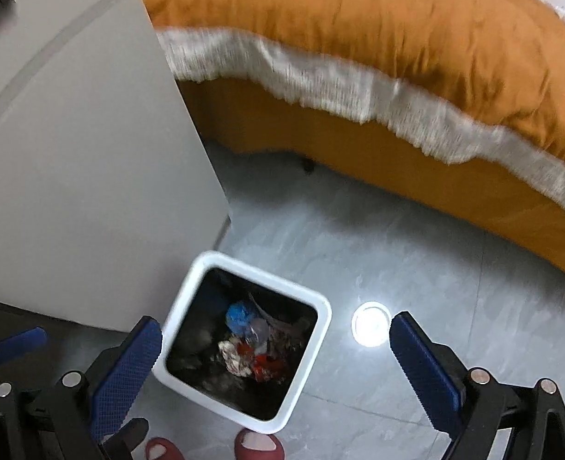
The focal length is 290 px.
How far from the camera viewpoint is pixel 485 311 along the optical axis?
61.4cm

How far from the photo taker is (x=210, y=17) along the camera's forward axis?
0.342m

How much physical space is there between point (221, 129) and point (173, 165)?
0.915 ft

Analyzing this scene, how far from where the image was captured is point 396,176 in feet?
1.866

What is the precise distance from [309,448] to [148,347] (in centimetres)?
64.0

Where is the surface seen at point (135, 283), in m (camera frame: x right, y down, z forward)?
(-0.223, 0.080, 0.385)

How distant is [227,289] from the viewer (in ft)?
1.783

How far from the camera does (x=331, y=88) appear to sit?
37.5cm

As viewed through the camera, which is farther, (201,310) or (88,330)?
(88,330)

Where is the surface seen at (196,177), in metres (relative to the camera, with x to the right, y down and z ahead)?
(-0.147, -0.090, 0.467)

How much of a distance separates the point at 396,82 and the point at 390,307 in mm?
507

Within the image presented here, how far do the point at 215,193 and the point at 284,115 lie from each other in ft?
0.689

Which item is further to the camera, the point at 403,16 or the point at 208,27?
the point at 208,27

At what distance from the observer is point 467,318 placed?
613 millimetres

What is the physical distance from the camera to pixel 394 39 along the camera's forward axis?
0.982 ft

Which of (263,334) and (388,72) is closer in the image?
(388,72)

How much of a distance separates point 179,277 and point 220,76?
37.8 cm

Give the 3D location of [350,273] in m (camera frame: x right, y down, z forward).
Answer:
(0.168, 0.106, 0.681)

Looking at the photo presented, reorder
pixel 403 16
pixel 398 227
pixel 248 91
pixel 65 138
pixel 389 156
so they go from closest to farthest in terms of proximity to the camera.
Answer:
pixel 65 138
pixel 403 16
pixel 248 91
pixel 389 156
pixel 398 227

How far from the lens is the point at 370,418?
540 millimetres

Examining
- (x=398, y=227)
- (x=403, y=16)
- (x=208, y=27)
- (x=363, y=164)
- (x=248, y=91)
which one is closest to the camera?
(x=403, y=16)

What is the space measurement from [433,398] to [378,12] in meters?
0.436

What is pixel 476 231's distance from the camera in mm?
705
